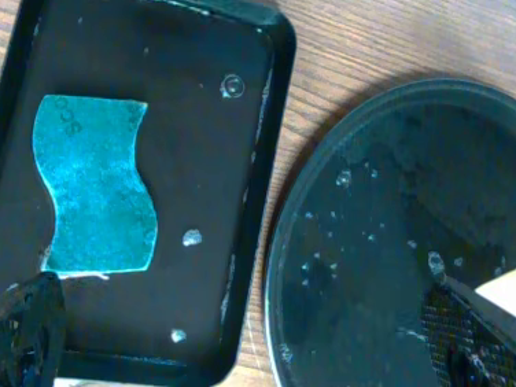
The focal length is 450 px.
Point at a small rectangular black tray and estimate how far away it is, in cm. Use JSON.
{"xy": [129, 34], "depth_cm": 33.1}
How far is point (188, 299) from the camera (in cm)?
32.9
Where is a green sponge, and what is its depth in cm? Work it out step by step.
Location: (84, 125)
Opposite edges: (87, 98), (103, 272)
Size in pixels = sqrt((103 - 87)**2 + (272 - 98)**2) = 175 px
Actual size ~ 11.4 cm
Distance = focal length * actual size / size in pixels = 450 * 11.4 / 175 = 29.3 cm
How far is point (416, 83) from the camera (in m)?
0.388
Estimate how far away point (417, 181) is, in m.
0.396
